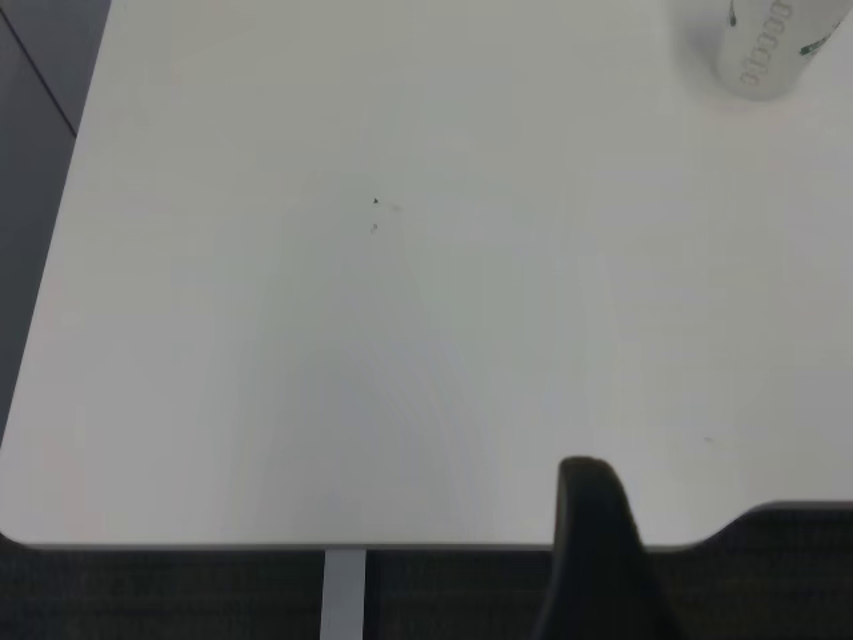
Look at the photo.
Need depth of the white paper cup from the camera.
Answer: 55 cm or so.
